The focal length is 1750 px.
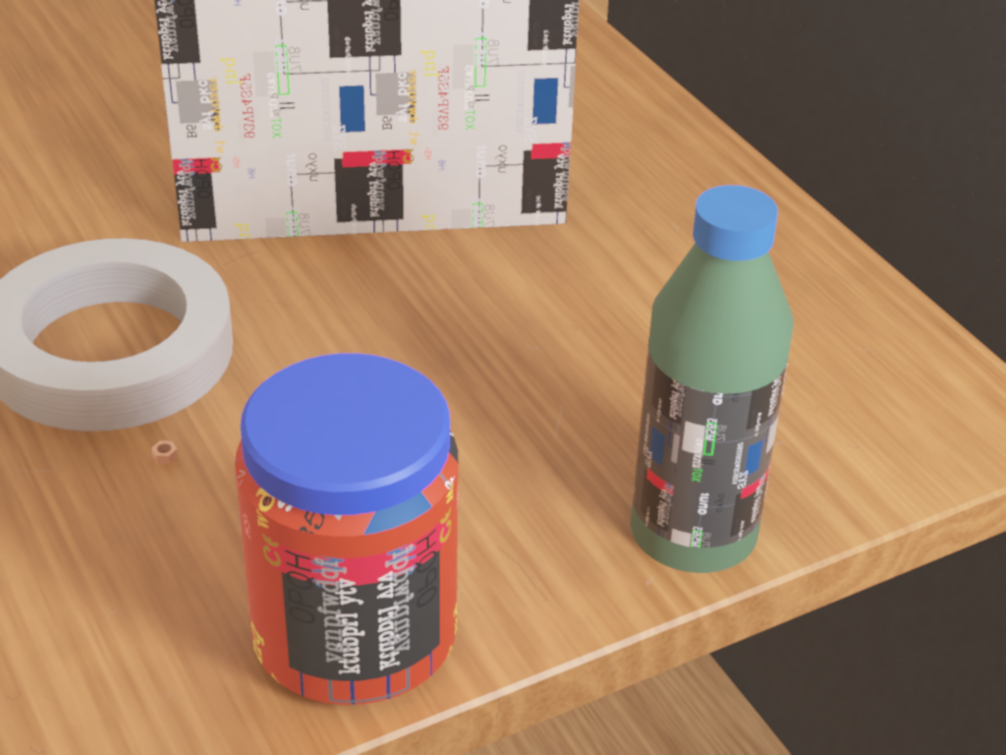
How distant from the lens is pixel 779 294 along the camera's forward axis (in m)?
0.657

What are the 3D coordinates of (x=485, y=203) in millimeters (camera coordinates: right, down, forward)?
(-9, -90, 901)

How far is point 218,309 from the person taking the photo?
0.813 meters

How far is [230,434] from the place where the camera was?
78.3cm

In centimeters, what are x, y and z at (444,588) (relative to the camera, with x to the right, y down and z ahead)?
(-2.2, 7.8, 65.0)

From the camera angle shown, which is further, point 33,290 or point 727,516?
point 33,290

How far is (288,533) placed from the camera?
606 mm

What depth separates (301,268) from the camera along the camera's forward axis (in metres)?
0.880

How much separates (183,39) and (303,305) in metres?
0.139

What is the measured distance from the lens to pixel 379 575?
0.617m

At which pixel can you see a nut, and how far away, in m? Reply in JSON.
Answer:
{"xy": [164, 448], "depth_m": 0.771}

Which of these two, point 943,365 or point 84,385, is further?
point 943,365

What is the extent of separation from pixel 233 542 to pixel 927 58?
1.960ft

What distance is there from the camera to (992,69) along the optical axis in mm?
1053

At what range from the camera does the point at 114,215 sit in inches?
35.87

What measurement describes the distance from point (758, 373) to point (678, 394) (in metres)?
0.032

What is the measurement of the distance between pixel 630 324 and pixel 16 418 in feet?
0.958
